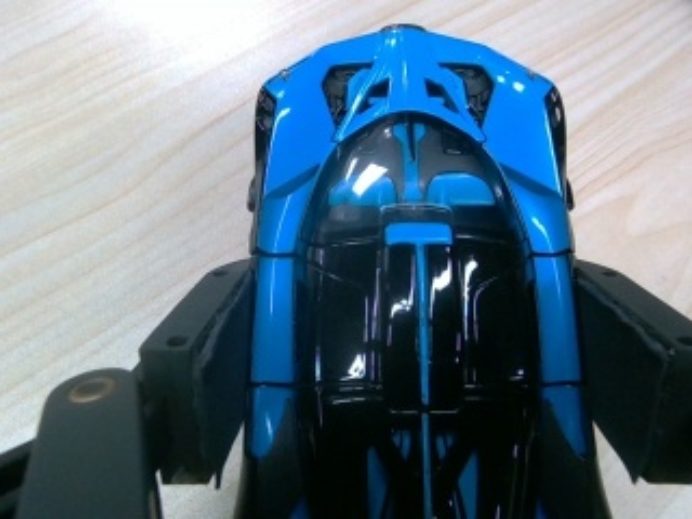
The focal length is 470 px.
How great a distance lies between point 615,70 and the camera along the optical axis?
7.17 inches

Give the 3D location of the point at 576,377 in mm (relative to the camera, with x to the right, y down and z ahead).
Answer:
(39, 20, 78)

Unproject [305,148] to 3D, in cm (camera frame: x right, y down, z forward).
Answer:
(-0.7, -2.1, 8.8)

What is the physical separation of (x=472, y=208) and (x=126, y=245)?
0.360 feet

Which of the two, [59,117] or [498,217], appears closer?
[498,217]

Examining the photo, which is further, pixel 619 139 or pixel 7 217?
pixel 619 139

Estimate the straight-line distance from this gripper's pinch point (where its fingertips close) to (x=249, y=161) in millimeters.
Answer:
76

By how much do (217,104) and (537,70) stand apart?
122 mm

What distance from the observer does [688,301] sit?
5.91 inches

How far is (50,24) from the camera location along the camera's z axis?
0.172 m

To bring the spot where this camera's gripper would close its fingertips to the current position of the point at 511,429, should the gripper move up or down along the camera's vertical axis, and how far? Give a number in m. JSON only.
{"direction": "down", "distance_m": 0.020}

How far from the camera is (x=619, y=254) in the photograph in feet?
0.507

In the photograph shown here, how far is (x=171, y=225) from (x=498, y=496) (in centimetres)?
11.9

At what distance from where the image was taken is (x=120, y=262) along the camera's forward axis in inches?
5.67

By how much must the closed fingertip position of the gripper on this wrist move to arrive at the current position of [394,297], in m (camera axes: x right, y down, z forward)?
(-0.006, -0.001, -0.033)

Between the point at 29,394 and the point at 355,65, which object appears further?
the point at 29,394

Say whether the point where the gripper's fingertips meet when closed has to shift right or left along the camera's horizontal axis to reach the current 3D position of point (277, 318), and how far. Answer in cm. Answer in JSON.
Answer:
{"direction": "left", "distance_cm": 2.6}

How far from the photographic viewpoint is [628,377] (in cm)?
6.9

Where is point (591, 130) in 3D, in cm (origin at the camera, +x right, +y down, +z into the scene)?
(9.2, -4.8, 17.1)

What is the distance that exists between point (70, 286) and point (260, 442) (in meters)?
0.095

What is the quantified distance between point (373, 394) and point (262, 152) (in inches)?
1.93

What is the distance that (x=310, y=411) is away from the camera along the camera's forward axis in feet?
0.261

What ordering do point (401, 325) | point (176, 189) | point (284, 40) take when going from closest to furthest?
point (401, 325) → point (176, 189) → point (284, 40)

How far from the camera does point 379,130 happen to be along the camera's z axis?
89mm

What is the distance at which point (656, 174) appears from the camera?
166 millimetres

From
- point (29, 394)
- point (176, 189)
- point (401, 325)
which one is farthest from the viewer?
point (176, 189)

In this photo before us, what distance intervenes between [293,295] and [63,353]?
88 millimetres
